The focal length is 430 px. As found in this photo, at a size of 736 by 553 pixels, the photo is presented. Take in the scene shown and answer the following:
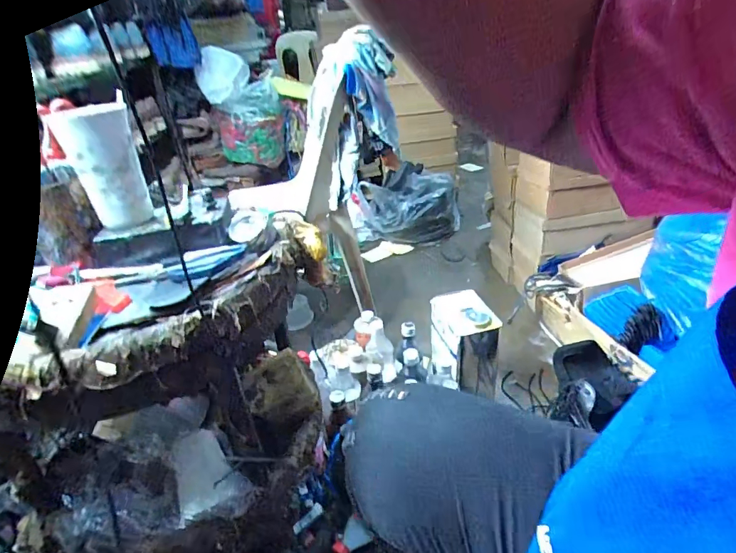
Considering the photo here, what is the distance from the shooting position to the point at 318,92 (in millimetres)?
988

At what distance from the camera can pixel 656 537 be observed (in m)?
0.143

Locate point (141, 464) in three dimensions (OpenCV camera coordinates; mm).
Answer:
(-270, 224, 514)

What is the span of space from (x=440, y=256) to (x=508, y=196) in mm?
403

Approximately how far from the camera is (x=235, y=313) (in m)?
0.428

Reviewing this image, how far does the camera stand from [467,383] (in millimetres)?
1072

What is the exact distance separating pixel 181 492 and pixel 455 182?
5.723 feet

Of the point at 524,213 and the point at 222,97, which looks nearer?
the point at 524,213

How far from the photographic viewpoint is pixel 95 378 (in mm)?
369

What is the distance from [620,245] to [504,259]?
1.133ft

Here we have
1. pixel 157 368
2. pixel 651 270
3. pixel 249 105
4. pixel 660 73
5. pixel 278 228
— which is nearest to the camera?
pixel 660 73

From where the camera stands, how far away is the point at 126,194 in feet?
1.747

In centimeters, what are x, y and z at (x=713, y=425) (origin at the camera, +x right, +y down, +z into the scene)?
(9.9, 4.3, 12.4)

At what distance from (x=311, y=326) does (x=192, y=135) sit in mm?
945

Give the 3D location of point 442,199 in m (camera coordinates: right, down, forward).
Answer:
(0.299, -0.310, 1.731)

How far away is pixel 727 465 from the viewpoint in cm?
12.1

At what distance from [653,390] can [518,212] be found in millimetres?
1190

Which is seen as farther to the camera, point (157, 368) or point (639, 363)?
point (639, 363)

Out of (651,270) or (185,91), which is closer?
(651,270)

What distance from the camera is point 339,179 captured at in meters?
1.048

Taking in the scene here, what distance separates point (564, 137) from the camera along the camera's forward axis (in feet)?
0.820

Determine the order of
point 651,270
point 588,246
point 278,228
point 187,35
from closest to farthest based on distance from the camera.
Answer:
point 278,228
point 651,270
point 588,246
point 187,35

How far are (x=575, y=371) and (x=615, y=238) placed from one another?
0.547 m
